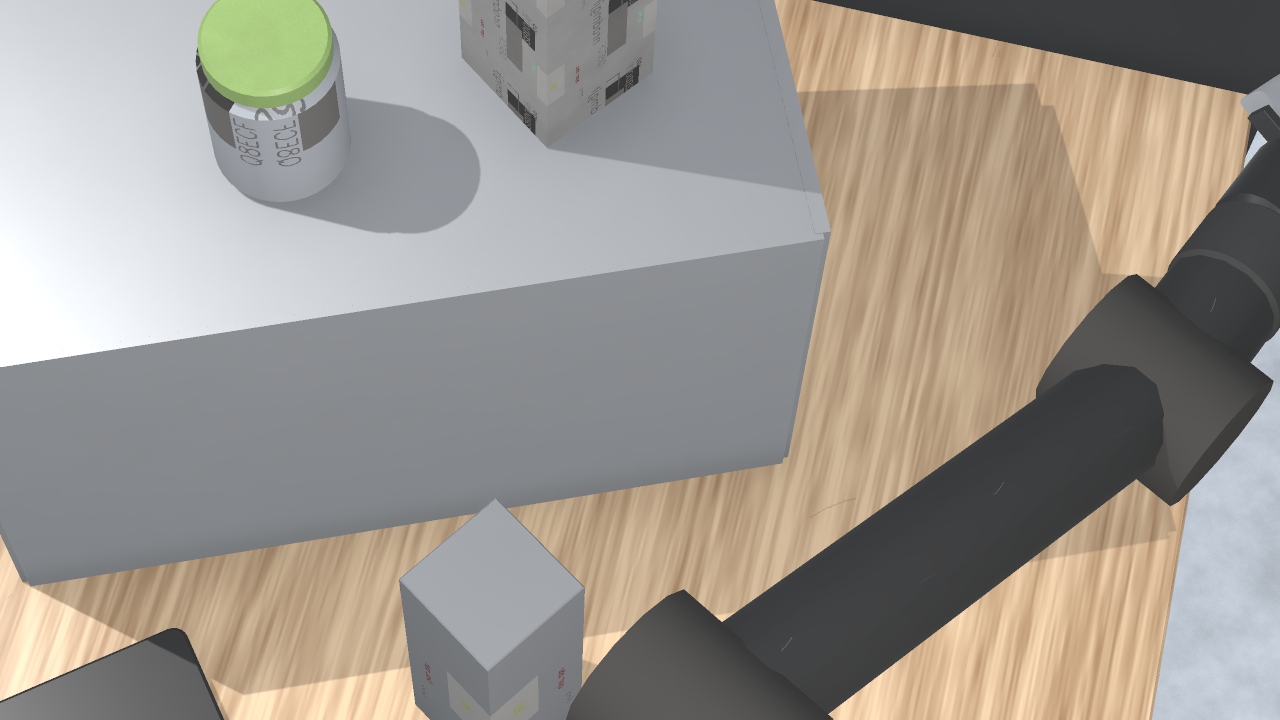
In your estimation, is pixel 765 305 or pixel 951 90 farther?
pixel 951 90

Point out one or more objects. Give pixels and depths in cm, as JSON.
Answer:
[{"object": "box", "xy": [493, 625], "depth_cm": 146.0}]

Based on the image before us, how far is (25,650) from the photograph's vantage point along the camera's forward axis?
1.661 m

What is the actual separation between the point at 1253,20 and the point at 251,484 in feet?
2.244

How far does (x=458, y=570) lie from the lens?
1472 millimetres

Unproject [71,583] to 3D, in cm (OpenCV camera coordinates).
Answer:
(-33.5, 13.2, 167.9)

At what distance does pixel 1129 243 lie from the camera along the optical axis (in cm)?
179.7

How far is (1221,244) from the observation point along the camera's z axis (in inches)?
57.26

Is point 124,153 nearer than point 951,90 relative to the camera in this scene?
Yes

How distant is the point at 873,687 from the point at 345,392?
0.371m

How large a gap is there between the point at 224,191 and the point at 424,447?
21.6 centimetres

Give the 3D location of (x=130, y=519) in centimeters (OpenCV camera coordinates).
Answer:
(-28.9, 9.1, 161.7)

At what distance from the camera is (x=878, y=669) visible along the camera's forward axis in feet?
4.213

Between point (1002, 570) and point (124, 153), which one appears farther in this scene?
point (124, 153)

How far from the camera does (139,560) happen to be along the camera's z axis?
65.88 inches

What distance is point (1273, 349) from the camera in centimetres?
264.1

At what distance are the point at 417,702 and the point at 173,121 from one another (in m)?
0.378

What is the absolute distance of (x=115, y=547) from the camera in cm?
164.9
